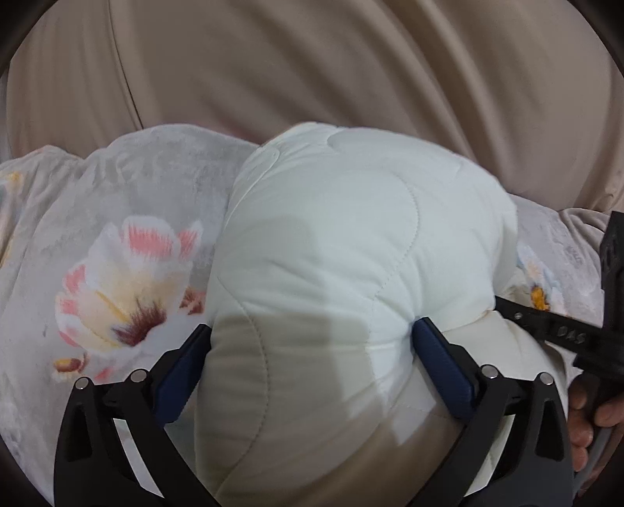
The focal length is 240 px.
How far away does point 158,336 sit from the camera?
154 millimetres

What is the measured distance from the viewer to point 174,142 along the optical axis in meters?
0.26

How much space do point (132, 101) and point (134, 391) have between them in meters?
0.41

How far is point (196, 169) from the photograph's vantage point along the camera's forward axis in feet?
0.87

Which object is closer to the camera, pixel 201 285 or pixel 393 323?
pixel 393 323

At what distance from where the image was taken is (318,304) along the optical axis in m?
0.09

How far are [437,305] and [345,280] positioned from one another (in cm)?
5.6

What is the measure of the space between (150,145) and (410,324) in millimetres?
358

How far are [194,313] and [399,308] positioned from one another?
151 mm

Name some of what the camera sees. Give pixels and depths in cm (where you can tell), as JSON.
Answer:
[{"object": "floral blanket", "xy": [116, 233], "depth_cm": 20.0}, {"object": "beige draped cloth", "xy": [312, 58], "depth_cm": 21.9}, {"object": "puffy cream quilted garment", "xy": [351, 233]}]

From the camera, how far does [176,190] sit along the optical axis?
0.800 ft

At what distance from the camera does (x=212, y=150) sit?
282 mm

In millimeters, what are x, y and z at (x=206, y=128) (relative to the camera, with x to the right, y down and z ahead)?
(-155, -189, 296)

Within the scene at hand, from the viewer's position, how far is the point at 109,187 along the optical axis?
22.1cm

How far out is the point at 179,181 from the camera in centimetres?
25.0

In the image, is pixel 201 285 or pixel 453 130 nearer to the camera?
pixel 201 285

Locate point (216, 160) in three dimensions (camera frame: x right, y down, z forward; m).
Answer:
(-0.123, -0.126, 0.281)

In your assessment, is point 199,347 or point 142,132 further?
point 142,132
